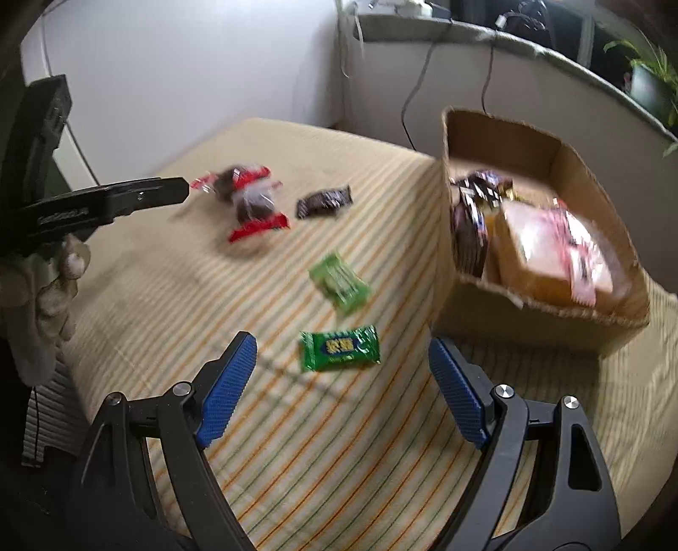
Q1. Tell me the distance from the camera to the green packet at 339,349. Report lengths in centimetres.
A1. 14.9 centimetres, roughly.

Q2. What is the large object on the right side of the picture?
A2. It is an open cardboard box with wrapped items inside.

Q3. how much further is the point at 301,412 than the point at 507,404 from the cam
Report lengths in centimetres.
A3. The point at 301,412 sits 6.8 centimetres further back.

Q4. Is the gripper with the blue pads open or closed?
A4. It is open.

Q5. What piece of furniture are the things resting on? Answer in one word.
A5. Table

